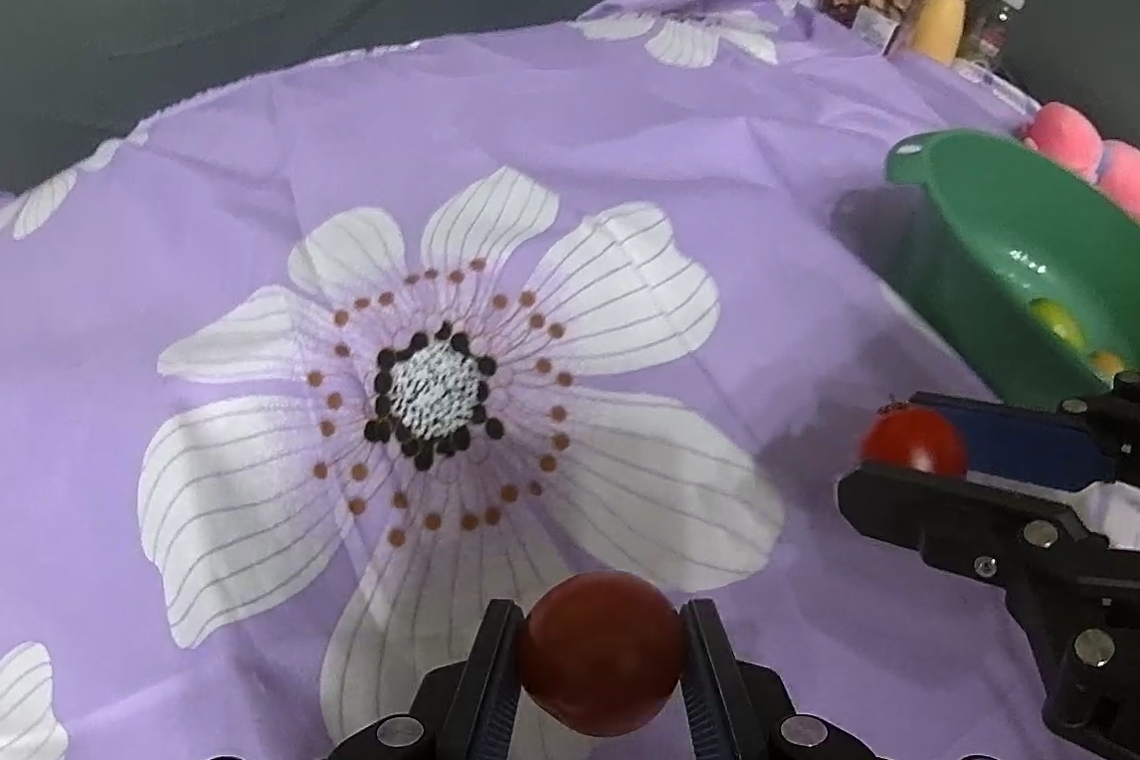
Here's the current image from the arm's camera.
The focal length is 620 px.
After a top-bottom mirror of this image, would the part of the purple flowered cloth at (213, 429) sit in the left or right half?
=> Left.
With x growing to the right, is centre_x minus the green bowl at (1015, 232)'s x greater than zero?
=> No.
